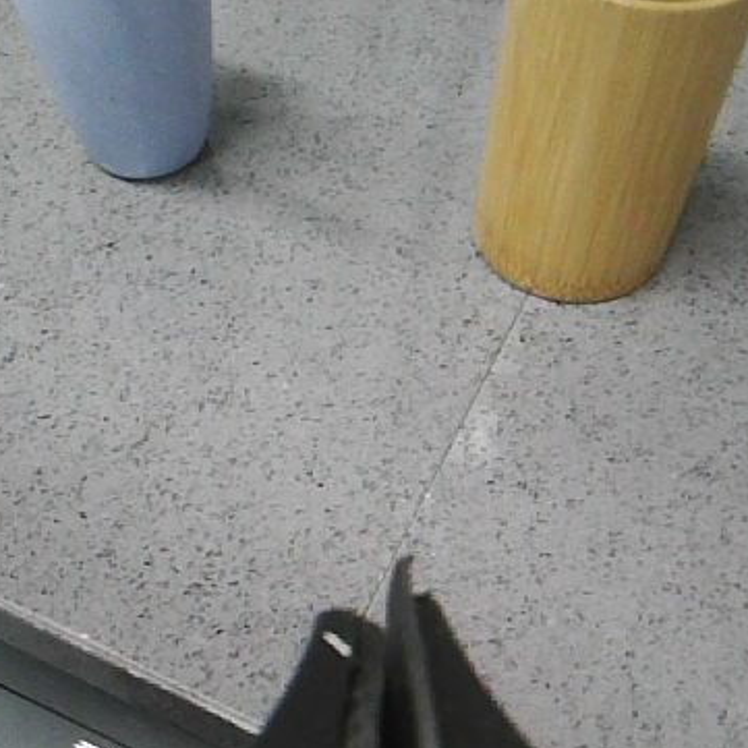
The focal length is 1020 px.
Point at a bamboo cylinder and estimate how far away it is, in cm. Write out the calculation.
Position in the image: (618, 106)
Endpoints: (494, 90), (713, 124)
Size in pixels = √((713 - 494)² + (124 - 90)²) = 222 px
Real size ≈ 7.5 cm
Depth = focal length · real size / size in pixels = 1020 · 7.5 / 222 = 34.5 cm
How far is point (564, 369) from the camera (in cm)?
38.8
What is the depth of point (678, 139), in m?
0.345
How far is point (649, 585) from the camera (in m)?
0.336
